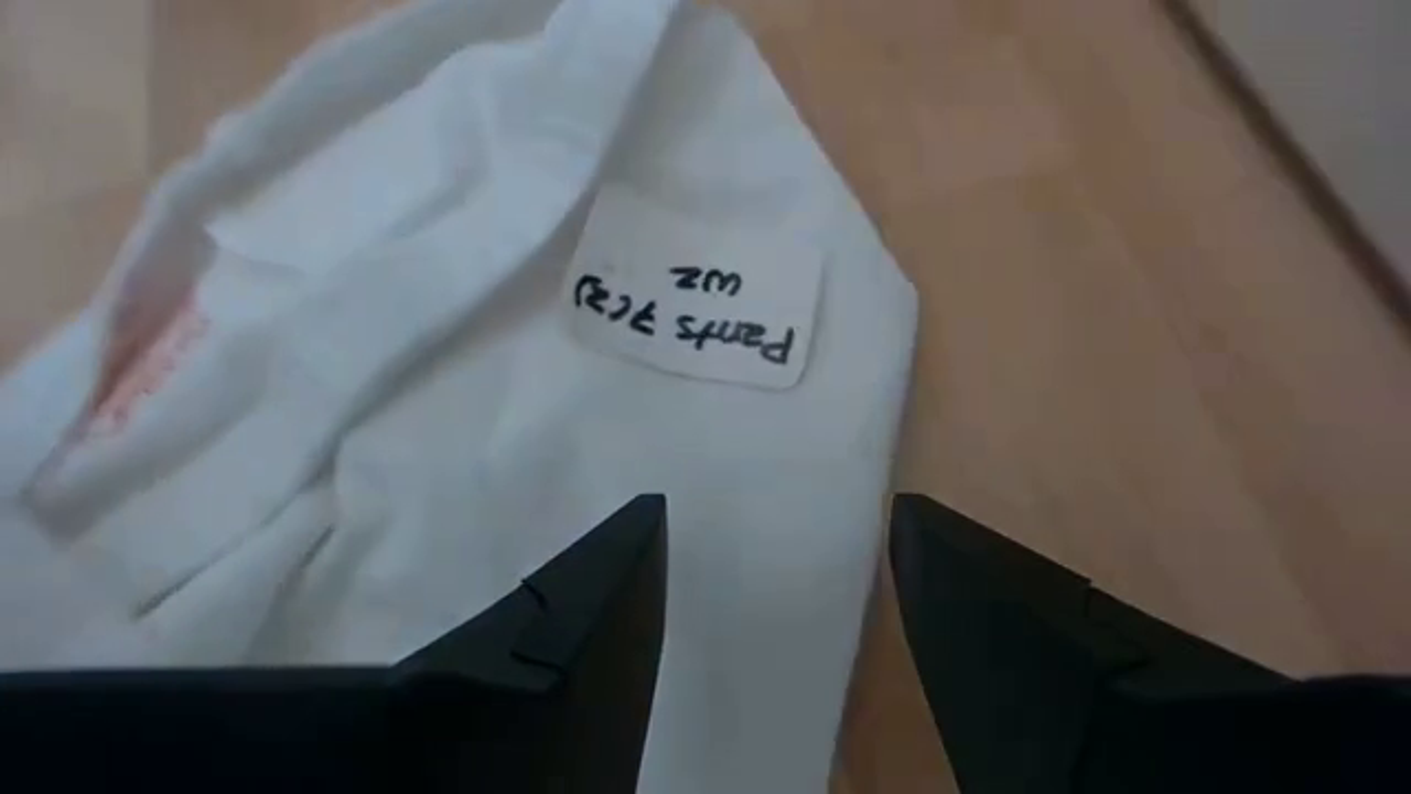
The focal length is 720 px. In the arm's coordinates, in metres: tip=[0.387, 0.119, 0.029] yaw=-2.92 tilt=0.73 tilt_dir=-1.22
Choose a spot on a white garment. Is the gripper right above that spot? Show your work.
White garment: at (369, 440)
Where the gripper would land: (784, 548)
Offset right in the picture ≈ -0.083 m
Offset up in the picture ≈ 0.022 m
Picture right, in the arm's axes = (cos(yaw), sin(yaw)) = (cos(-2.92), sin(-2.92)) = (-0.976, -0.220)
Picture up, in the arm's axes = (-sin(yaw), cos(yaw)) = (0.220, -0.976)
Move = offset right · picture right + offset up · picture up = -0.083 · (-0.976, -0.220) + 0.022 · (0.220, -0.976) = (0.086, -0.003) m
Goal = tip + move = (0.387, 0.119) + (0.086, -0.003) = (0.473, 0.116) m
Length of the move = √(0.086² + (-0.003)²) = 0.086 m
Lined up (within 0.02 m)? 0.086 ≥ 0.02, so no
